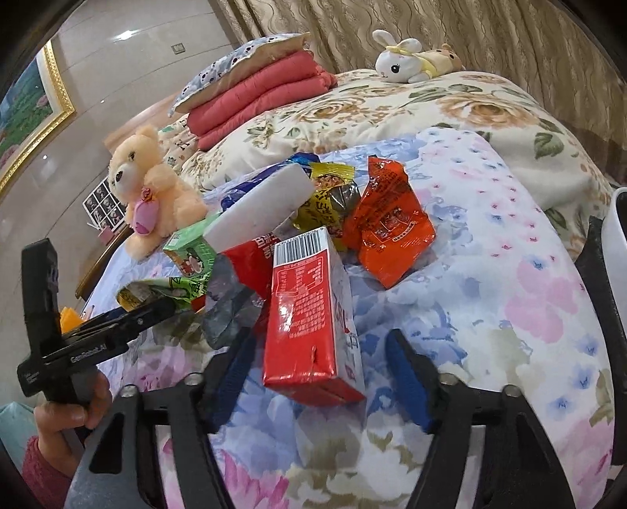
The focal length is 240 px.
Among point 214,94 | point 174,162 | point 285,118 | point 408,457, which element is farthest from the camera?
point 174,162

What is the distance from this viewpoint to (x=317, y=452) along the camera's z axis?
9.5cm

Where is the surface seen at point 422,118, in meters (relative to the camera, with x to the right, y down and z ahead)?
(0.172, -0.250, 0.316)

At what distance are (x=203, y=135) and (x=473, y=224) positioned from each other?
991 millimetres

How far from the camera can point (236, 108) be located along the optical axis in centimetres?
69.0

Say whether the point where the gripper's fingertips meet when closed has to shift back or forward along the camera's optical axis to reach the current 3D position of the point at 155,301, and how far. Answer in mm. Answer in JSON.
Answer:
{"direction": "forward", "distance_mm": 35}

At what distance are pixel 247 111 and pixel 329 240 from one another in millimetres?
819

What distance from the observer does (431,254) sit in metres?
0.151

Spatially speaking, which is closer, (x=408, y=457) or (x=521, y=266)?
(x=408, y=457)

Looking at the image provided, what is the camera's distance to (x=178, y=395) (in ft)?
0.213

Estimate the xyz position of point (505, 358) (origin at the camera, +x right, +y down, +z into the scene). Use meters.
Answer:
(0.095, 0.046, 0.090)

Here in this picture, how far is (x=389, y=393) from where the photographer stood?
0.346ft

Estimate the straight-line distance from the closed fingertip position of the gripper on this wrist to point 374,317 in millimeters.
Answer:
34

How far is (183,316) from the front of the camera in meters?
0.204

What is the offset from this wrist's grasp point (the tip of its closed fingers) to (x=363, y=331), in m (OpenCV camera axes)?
(0.025, 0.000, 0.006)

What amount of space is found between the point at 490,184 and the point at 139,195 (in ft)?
1.529

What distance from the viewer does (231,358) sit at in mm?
90

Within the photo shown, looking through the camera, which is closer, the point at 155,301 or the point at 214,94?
the point at 155,301

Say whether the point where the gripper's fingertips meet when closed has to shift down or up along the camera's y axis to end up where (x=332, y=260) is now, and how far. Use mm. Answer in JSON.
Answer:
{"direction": "up", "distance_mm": 41}

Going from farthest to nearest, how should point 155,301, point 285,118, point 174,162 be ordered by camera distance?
point 174,162, point 285,118, point 155,301

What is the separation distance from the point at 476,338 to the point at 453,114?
1.181 feet

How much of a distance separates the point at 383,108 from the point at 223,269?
1.552 feet

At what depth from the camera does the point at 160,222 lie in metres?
0.338

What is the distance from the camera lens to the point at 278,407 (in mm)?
119

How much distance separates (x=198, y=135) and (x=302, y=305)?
0.997m

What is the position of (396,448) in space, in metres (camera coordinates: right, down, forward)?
(0.036, 0.083, 0.085)
